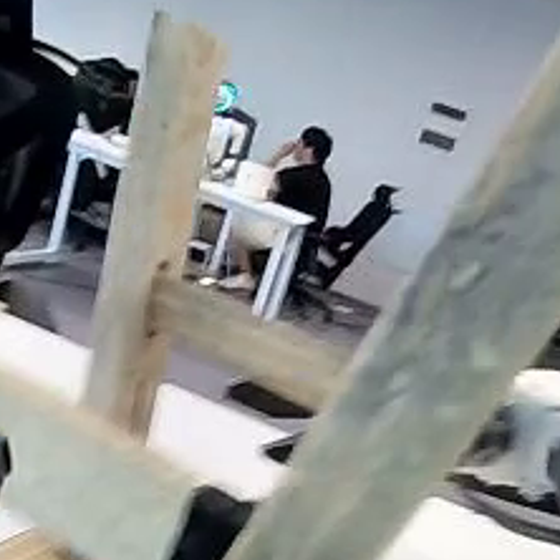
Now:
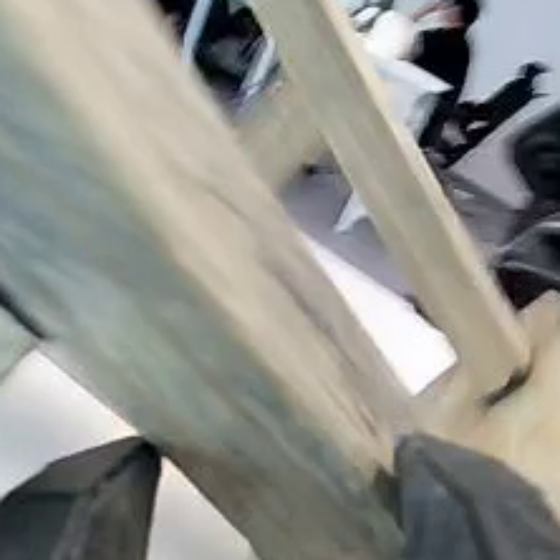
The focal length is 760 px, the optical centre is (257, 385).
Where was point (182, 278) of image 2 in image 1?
moved
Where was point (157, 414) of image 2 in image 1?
moved
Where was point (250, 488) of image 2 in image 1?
moved
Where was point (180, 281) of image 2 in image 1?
moved
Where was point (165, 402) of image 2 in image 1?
moved
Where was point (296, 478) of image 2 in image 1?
moved
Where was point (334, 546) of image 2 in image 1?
moved
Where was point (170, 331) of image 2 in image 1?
moved
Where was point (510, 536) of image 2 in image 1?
on the gripper
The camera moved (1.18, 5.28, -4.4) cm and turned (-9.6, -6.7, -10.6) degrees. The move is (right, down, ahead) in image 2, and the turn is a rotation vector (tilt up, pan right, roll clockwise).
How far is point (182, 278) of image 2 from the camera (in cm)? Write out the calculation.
Same point in image 1: it moved, so can't triangulate
Depth ≈ 7.9 cm
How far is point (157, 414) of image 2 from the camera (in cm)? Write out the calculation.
Same point in image 1: it moved, so can't triangulate
Depth ≈ 8.8 cm
